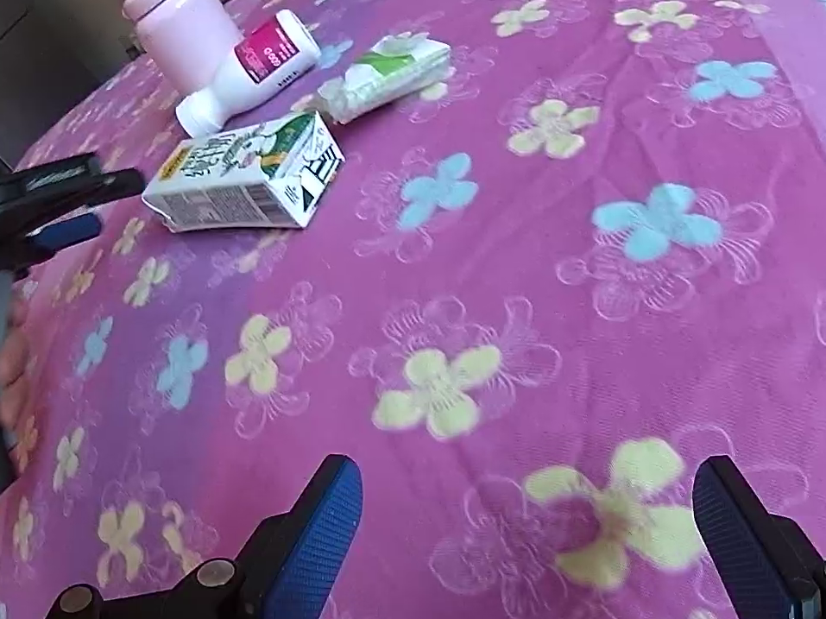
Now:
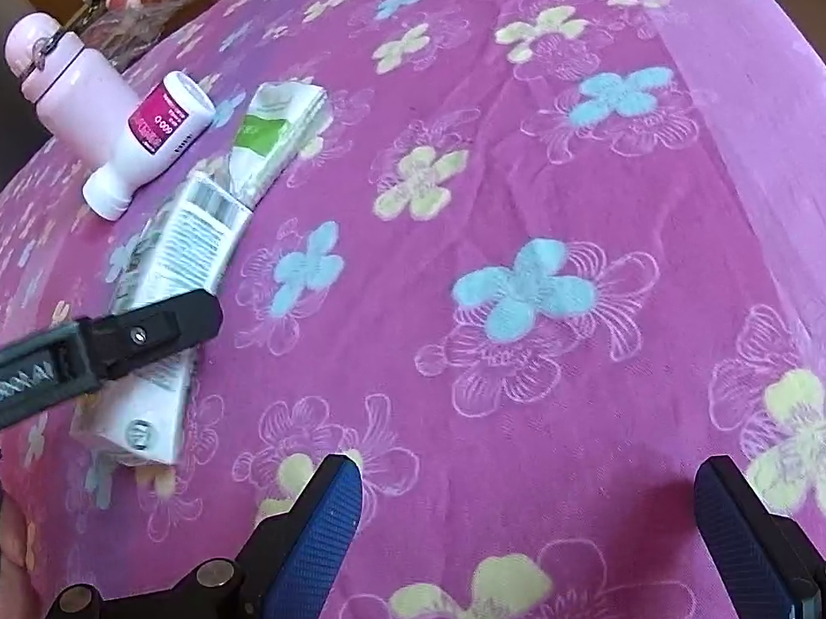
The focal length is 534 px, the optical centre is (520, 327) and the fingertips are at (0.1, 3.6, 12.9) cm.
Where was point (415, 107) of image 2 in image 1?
[542, 67]
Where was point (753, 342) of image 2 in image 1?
out of view
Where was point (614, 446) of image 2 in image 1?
[739, 350]
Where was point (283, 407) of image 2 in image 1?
[413, 307]
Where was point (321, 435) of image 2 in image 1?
[456, 333]
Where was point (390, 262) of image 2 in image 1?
[527, 190]
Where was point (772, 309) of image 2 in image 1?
out of view
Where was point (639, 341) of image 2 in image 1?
[759, 270]
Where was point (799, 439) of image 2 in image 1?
out of view
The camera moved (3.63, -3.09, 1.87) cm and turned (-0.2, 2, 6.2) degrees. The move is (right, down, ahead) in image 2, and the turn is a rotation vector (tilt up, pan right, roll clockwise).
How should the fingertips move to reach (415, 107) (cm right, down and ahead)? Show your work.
Match in image 1: (542, 67)
Lens distortion: too large to triangulate
Depth by eye: about 22.8 cm
Right of the camera: about -4.8 cm
Down from the camera: about -10.1 cm
From the fingertips = (right, down, depth) - fingertips = (-4.8, -10.1, 22.8) - (0.1, 3.6, 12.9) = (-4.9, -13.7, 9.9) cm
Between the fingers? no
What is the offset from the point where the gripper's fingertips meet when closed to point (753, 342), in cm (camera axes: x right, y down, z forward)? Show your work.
Match in image 1: out of view, so can't triangulate
Depth by eye: about 13.3 cm
Right of the camera: about 6.2 cm
Down from the camera: about 0.4 cm
From the fingertips = (right, down, depth) - fingertips = (6.2, 0.4, 13.3) - (0.1, 3.6, 12.9) = (6.1, -3.2, 0.4) cm
Between the fingers? no
